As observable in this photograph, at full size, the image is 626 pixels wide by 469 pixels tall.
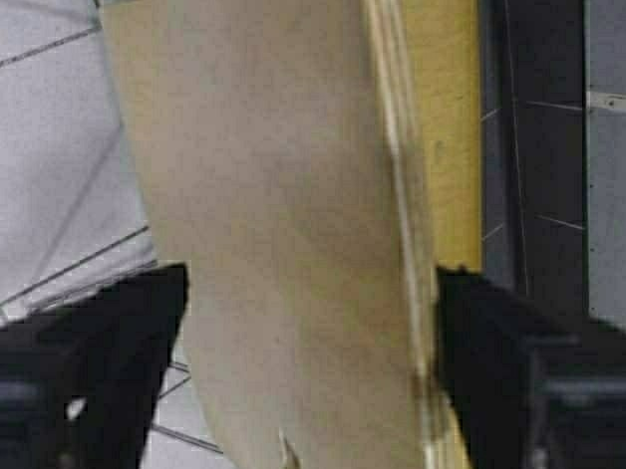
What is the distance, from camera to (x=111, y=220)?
84.5 centimetres

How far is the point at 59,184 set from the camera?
2.648 ft

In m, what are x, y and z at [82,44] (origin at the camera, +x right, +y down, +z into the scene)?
(-0.270, -0.223, 0.783)

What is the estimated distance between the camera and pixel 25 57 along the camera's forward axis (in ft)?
2.483

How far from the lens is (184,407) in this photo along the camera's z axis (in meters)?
0.999

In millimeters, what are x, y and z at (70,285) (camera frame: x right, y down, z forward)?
(-305, 64, 833)

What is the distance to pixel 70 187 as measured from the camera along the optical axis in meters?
0.810

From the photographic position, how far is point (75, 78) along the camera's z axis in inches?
31.10

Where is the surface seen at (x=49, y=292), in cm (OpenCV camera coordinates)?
(-32.8, 7.2, 82.3)

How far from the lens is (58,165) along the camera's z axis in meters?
0.803

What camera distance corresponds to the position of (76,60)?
0.784 metres

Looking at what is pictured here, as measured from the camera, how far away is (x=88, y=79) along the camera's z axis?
78.7 cm
